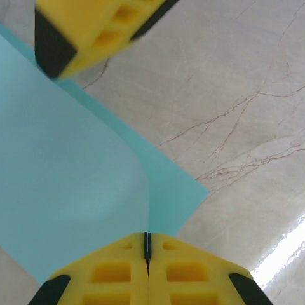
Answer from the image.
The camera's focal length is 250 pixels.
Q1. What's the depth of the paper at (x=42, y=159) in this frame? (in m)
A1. 0.141 metres.

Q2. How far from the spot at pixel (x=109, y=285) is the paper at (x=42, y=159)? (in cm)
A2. 10.2 centimetres.

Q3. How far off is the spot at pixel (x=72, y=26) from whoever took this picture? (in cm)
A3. 8.5 centimetres.

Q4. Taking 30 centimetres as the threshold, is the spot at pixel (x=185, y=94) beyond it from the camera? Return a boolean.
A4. False

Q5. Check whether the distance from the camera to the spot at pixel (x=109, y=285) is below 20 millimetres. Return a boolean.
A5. False

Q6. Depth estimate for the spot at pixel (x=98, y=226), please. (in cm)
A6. 13.3 centimetres.

